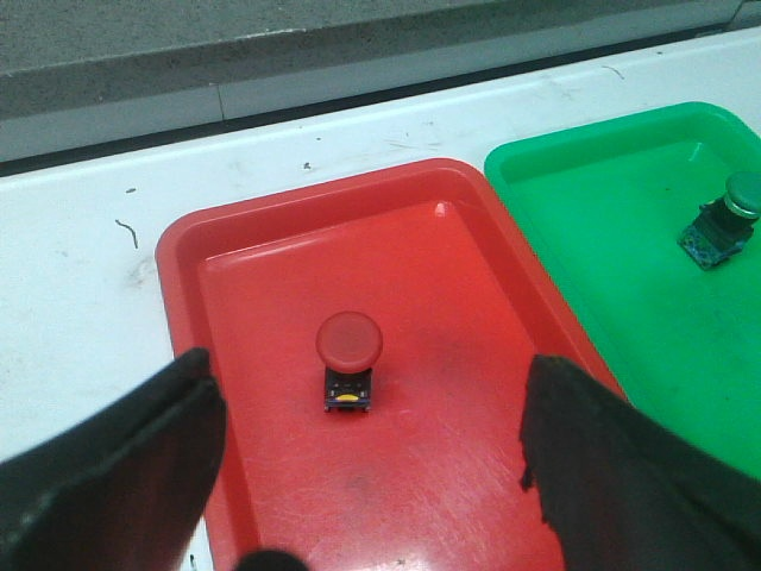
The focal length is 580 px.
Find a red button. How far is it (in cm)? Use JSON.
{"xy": [350, 339], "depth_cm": 33.0}
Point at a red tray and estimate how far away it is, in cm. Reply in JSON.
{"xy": [406, 484], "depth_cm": 35.7}
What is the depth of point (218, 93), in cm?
49.8
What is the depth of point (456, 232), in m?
0.477
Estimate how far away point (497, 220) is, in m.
0.451
